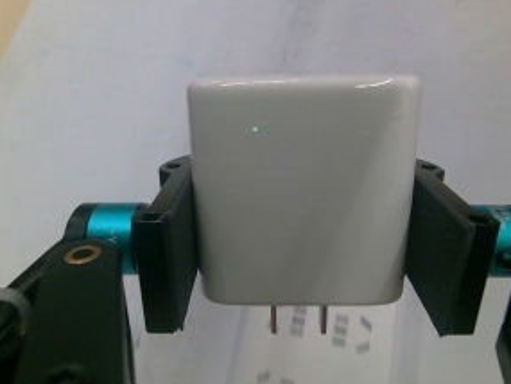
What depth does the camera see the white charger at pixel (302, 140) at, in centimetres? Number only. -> 8.2
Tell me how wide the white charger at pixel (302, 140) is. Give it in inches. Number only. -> 1.9
